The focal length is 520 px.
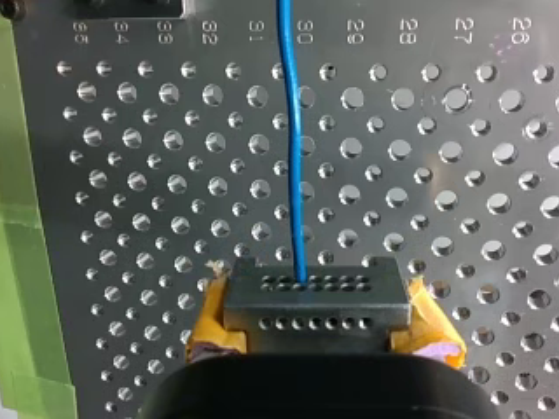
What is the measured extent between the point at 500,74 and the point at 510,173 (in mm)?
38

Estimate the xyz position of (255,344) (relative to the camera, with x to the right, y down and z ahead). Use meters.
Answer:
(-0.005, 0.030, 0.115)

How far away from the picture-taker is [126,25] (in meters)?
0.228

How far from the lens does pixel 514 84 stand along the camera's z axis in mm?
194

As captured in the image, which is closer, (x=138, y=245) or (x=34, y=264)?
(x=138, y=245)

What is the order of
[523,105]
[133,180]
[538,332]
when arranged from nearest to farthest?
[523,105] → [538,332] → [133,180]

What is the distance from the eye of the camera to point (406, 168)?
213 mm

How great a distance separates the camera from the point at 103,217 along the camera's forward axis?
0.852 ft

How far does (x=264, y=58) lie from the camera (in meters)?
0.216

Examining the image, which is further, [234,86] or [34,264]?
[34,264]

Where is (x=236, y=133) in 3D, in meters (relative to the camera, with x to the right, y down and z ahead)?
(-0.018, -0.033, 0.229)

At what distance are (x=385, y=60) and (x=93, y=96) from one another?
130 millimetres

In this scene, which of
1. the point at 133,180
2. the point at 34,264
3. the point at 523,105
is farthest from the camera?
the point at 34,264

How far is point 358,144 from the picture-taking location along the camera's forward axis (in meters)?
0.216

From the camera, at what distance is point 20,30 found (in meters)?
0.242

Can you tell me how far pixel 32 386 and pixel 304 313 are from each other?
25.7 centimetres

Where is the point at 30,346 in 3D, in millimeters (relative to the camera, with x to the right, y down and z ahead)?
(-137, 76, 298)

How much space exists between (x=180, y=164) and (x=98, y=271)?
0.248 feet

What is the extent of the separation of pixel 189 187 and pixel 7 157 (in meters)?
0.094

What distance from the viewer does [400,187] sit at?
0.216 metres

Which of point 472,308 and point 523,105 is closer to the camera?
point 523,105

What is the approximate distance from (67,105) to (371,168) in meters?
0.141

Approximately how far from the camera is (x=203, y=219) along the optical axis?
0.246 metres
